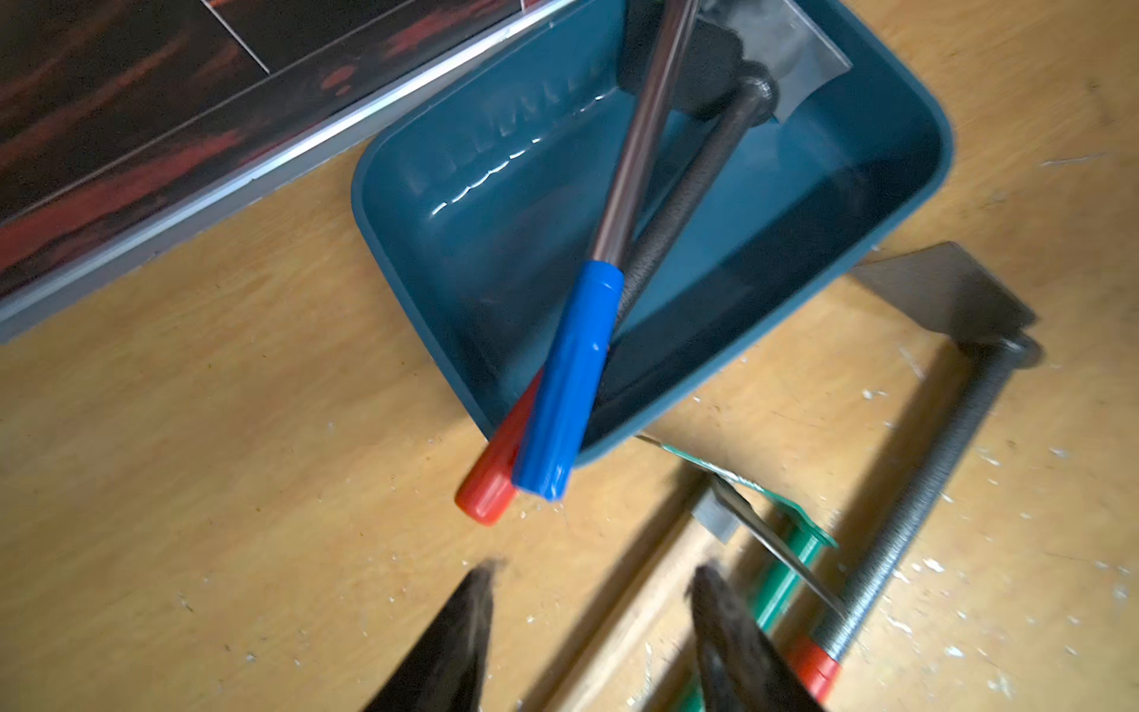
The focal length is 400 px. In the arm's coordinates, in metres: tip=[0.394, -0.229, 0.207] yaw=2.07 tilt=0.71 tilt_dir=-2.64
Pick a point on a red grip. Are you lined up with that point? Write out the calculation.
Red grip: pixel (484, 495)
Spot straight below the gripper: (580, 504)
Error right in the picture ≈ -0.047 m
Error up in the picture ≈ 0.012 m
Picture right, in the arm's axes = (cos(yaw), sin(yaw)) = (cos(2.07), sin(2.07)) = (-0.479, 0.878)
Picture up, in the arm's axes = (-sin(yaw), cos(yaw)) = (-0.878, -0.479)
Move = error right × picture right + error up × picture up = -0.047 × (-0.479, 0.878) + 0.012 × (-0.878, -0.479) = (0.012, -0.047) m
New position = tip + move = (0.394, -0.229) + (0.012, -0.047) = (0.406, -0.276) m
Distance to move = √(0.012² + (-0.047)²) = 0.049 m
Lined up (within 0.02 m)? 0.049 ≥ 0.02, so no
